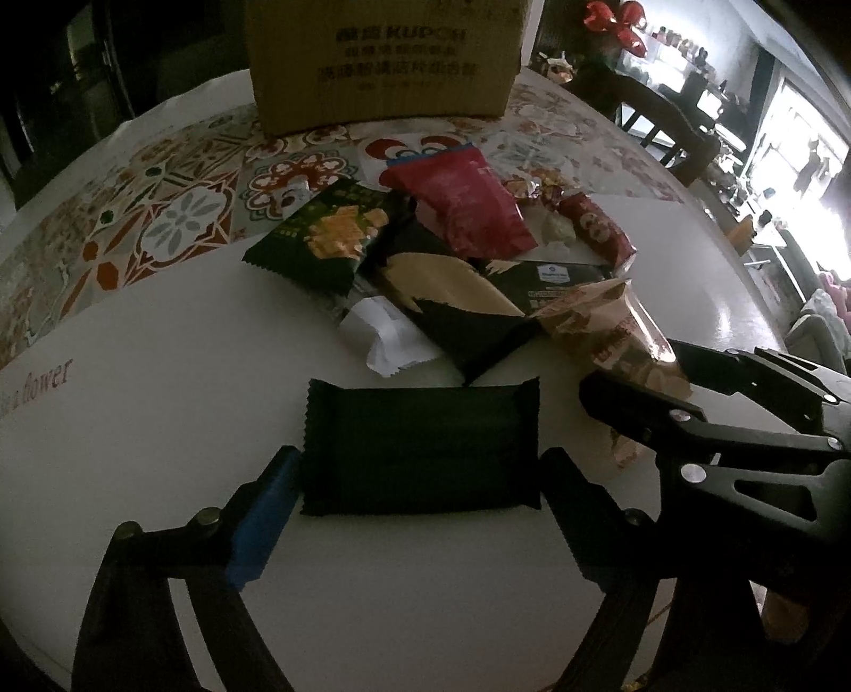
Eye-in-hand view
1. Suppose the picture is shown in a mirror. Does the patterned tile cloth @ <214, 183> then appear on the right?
yes
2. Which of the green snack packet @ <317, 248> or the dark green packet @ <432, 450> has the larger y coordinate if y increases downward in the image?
the dark green packet
